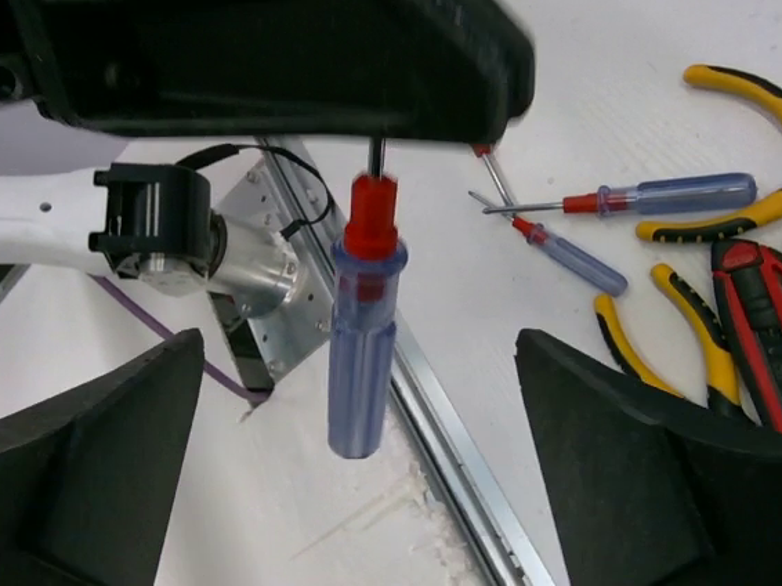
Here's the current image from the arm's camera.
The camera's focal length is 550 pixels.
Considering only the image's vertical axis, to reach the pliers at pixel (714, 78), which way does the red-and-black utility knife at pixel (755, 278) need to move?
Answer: up
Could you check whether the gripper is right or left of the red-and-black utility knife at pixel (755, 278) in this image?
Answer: left
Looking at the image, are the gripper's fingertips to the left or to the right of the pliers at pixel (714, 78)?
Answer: left
